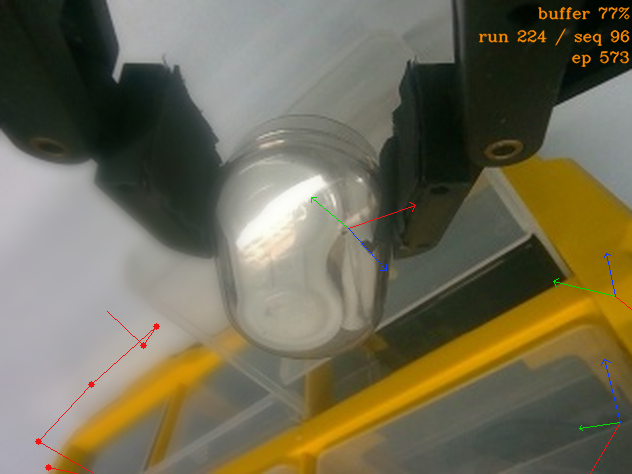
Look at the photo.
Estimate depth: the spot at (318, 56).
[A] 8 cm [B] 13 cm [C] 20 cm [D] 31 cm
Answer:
[C]
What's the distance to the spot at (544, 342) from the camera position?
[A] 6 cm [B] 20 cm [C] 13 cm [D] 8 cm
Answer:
[C]
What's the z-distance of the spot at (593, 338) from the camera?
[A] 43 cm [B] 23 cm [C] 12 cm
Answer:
[C]
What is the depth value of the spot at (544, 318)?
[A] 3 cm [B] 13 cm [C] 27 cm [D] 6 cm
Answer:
[B]
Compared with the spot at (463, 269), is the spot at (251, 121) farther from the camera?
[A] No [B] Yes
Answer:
[B]
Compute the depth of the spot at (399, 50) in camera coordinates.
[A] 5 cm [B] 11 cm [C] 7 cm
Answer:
[B]
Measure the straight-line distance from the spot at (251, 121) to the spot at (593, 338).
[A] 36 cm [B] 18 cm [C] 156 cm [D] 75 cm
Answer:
[B]
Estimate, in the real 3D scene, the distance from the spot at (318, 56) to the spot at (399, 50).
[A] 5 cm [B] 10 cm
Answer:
[B]
